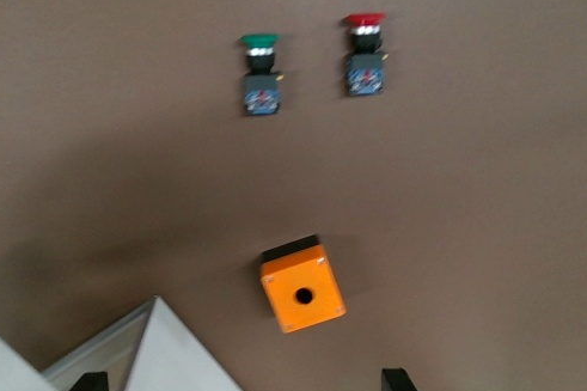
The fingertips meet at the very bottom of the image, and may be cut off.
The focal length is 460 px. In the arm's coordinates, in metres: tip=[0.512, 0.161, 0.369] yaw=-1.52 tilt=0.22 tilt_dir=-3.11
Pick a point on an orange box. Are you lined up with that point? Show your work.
Orange box: at (299, 282)
Going straight down, the gripper lands at: (264, 153)
Offset right in the picture ≈ 0.036 m
Offset up in the picture ≈ -0.130 m
Picture right, in the arm's axes = (cos(yaw), sin(yaw)) = (cos(-1.52), sin(-1.52)) = (0.051, -0.999)
Picture up, in the arm's axes = (-sin(yaw), cos(yaw)) = (0.999, 0.051)
Move = offset right · picture right + offset up · picture up = 0.036 · (0.051, -0.999) + (-0.130) · (0.999, 0.051) = (-0.128, -0.043) m
Target = tip + move = (0.512, 0.161) + (-0.128, -0.043) = (0.384, 0.118) m
Length of the move = √((-0.128)² + (-0.043)²) = 0.135 m
Lined up (within 0.02 m)? 0.135 ≥ 0.02, so no
